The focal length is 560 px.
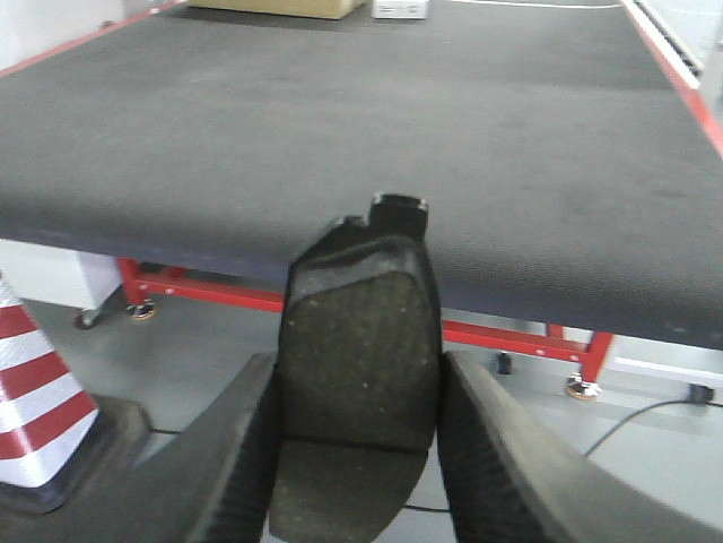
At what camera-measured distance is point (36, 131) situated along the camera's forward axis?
2.826 ft

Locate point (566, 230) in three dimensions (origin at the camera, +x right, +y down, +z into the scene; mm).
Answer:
(235, -27, 641)

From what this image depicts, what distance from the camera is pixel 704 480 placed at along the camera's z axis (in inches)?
48.06

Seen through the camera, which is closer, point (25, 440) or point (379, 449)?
point (379, 449)

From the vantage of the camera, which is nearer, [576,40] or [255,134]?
[255,134]

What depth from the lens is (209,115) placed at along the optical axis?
3.004 ft

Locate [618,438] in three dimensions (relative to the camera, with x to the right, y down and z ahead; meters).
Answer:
(0.603, 0.433, 1.319)

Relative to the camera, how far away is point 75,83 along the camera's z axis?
3.420 feet

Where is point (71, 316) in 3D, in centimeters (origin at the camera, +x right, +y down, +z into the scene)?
(-87.2, 18.8, 169.3)

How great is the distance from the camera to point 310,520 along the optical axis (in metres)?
0.131

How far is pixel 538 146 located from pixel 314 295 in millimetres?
774

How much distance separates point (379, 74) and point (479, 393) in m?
1.065

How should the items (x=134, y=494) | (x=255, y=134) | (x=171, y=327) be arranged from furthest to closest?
1. (x=171, y=327)
2. (x=255, y=134)
3. (x=134, y=494)

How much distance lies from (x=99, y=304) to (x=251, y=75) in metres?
0.886

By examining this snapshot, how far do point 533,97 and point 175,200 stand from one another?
0.647 m

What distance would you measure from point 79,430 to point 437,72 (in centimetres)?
107.0

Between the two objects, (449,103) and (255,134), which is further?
(449,103)

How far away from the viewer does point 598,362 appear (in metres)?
1.388

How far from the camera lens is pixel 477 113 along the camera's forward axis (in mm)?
931

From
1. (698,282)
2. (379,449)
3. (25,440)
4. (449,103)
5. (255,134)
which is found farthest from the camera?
(25,440)

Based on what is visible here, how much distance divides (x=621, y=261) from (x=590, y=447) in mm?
861

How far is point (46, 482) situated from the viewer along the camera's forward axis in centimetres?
113.6

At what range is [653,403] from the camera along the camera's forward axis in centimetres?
140.8
